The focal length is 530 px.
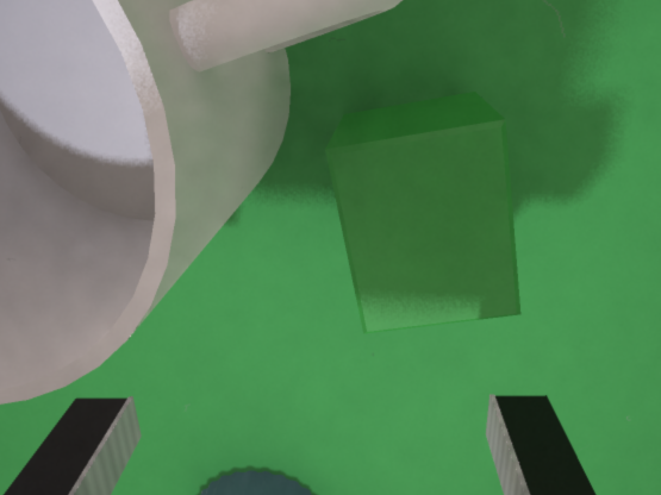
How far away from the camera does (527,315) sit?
17.8 cm

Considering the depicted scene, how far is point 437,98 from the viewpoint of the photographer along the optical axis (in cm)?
15.1

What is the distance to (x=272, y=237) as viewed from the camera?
17.7 cm

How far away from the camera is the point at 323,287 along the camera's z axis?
0.182 m

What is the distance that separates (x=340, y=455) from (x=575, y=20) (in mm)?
171

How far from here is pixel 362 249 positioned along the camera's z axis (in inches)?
4.81

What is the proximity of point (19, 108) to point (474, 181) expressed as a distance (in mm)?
137

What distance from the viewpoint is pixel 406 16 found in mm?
145

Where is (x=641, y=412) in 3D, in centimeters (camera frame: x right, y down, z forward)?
(11.3, 6.0, 18.8)

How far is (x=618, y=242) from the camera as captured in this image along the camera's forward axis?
16.4 cm

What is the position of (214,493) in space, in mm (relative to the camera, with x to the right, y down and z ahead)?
(-45, 96, 214)

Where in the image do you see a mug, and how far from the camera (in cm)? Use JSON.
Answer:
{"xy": [79, 129], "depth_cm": 16.5}

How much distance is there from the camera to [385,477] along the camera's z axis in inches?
8.38
